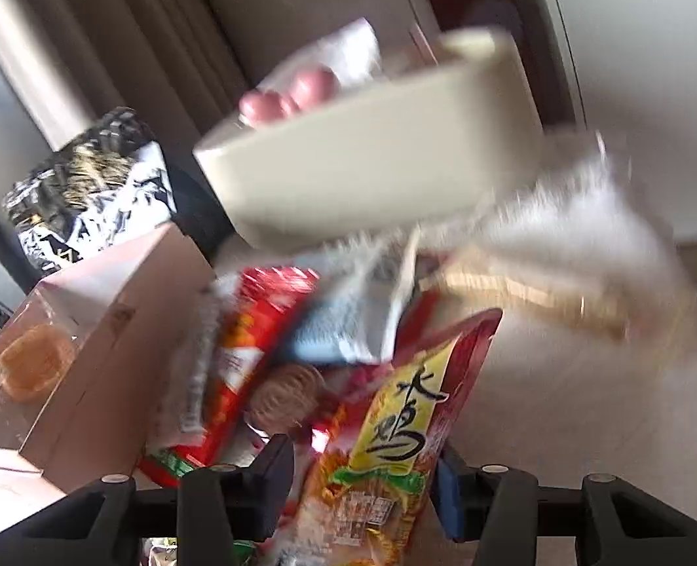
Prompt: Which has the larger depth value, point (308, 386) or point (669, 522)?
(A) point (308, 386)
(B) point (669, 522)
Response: A

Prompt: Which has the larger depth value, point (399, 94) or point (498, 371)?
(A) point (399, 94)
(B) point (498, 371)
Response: A

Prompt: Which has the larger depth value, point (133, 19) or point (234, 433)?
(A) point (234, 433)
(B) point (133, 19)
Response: B

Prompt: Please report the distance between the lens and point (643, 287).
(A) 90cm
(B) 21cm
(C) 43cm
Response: B

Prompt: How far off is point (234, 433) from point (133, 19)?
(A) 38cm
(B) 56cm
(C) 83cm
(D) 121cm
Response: B

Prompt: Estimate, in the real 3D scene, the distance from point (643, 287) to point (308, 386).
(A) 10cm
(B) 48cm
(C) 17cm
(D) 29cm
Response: C

